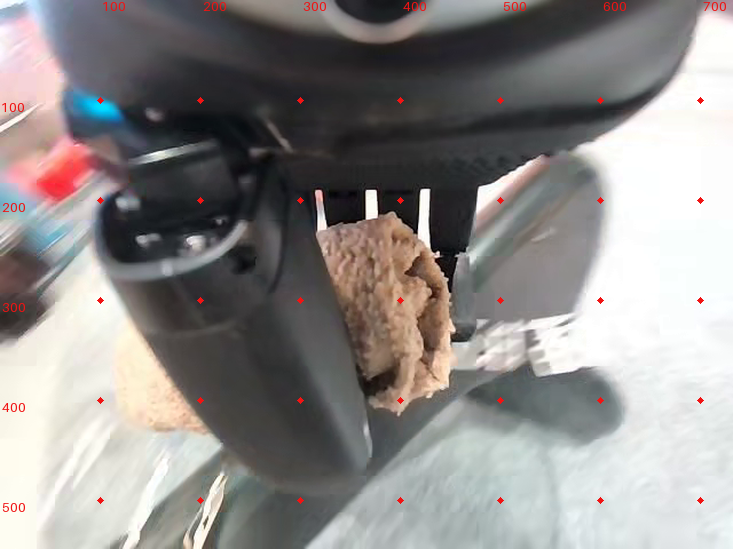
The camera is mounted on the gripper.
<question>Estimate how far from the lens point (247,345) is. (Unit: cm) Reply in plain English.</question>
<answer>Roughly 6.0 centimetres from the viewpoint.</answer>
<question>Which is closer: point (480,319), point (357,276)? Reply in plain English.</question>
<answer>The closer one is point (357,276).</answer>
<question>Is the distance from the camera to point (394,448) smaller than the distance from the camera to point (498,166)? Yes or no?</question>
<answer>No</answer>
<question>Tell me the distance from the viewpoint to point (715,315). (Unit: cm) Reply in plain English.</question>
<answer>Maybe 44.9 centimetres.</answer>
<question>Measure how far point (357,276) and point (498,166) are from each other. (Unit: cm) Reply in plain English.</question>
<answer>4.4 centimetres or so.</answer>
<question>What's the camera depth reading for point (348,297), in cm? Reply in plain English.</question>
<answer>It's 9.4 centimetres away.</answer>
